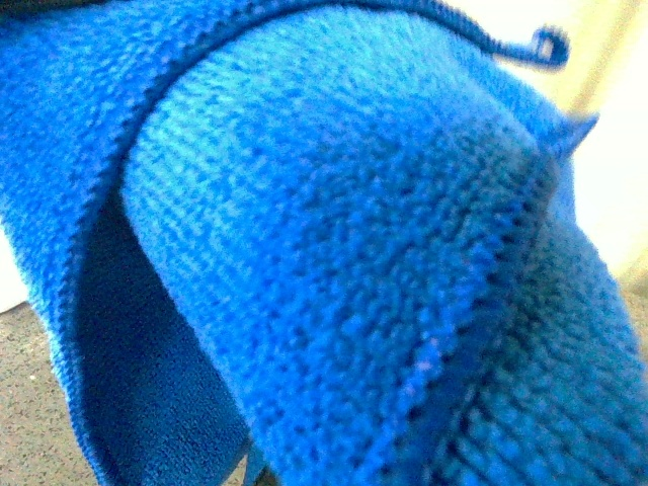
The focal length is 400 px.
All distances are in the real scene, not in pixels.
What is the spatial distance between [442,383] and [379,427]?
0.034ft

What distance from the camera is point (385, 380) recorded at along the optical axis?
0.178ft

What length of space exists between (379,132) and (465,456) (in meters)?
0.048

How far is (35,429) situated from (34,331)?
100 mm

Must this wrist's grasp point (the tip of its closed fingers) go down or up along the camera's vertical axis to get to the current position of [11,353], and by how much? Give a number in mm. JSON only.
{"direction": "down", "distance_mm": 71}

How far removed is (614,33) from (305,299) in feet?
1.556

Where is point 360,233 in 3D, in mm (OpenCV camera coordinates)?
(5, -2, 61)

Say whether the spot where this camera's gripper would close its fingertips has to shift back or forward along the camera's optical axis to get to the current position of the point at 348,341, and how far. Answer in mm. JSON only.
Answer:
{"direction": "back", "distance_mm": 44}

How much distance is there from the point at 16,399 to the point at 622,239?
611mm

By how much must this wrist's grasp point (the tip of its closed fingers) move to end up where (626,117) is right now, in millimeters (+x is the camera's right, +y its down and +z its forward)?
(280, -147, 281)

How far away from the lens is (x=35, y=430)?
1.001 ft

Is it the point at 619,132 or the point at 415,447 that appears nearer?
the point at 415,447

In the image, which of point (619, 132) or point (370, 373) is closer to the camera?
point (370, 373)

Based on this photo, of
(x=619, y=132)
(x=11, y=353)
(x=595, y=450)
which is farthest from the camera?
(x=619, y=132)

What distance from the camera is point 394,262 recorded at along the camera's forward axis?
6.0cm

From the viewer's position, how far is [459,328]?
55 mm

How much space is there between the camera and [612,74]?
1.282 feet

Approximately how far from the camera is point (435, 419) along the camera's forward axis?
0.171 feet

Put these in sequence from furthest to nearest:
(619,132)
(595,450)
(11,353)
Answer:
(619,132) > (11,353) > (595,450)

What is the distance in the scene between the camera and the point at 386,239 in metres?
0.061

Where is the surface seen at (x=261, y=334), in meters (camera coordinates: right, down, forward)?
(-0.009, 0.013, 0.060)

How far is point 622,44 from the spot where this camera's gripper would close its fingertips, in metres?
0.444

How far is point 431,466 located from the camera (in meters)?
0.051

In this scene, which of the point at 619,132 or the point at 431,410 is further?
the point at 619,132

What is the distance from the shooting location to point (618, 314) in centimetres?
6.4

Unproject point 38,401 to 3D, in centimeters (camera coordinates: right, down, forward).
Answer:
(-22.9, 12.3, 32.1)

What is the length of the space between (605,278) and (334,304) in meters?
0.049
